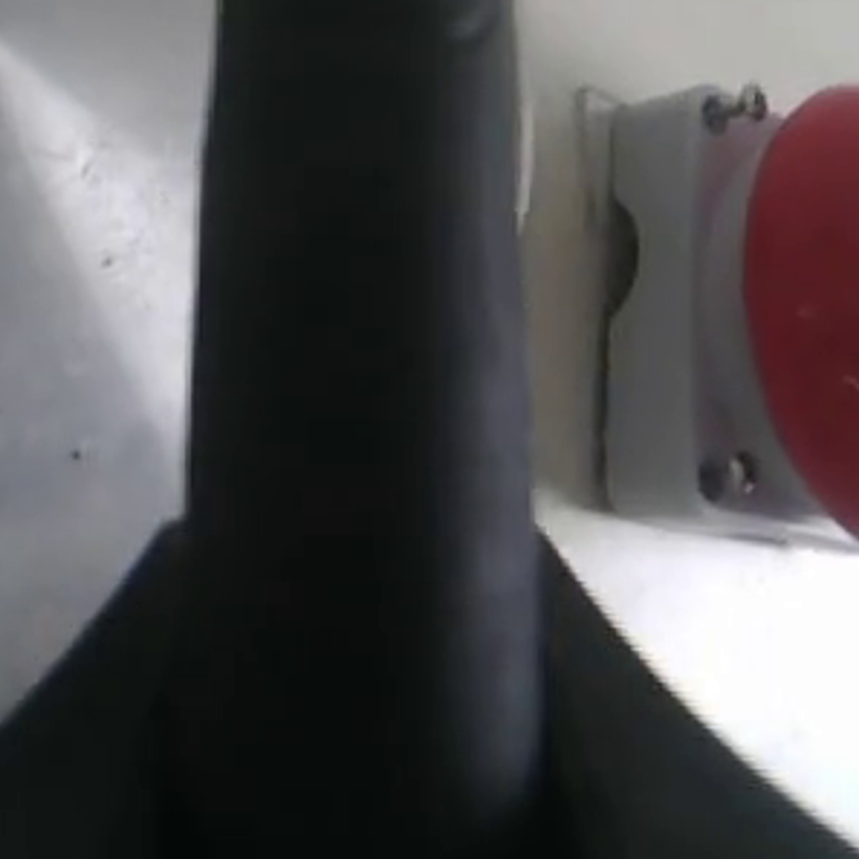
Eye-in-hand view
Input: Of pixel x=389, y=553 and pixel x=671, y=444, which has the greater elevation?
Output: Pixel x=389, y=553.
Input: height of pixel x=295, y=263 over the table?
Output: 4.9 inches.
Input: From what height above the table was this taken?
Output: 7.3 inches.
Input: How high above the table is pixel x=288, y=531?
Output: 4.9 inches.
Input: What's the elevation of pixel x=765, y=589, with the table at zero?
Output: 0.0 inches.
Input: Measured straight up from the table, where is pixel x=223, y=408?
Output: 4.7 inches.
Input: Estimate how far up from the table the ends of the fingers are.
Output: 3.6 inches.
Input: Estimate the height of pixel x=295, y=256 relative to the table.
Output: 4.9 inches.
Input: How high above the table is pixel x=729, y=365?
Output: 1.2 inches.
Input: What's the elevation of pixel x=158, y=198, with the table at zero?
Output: 0.0 inches.
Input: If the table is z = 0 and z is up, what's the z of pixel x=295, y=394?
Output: 4.9 inches.
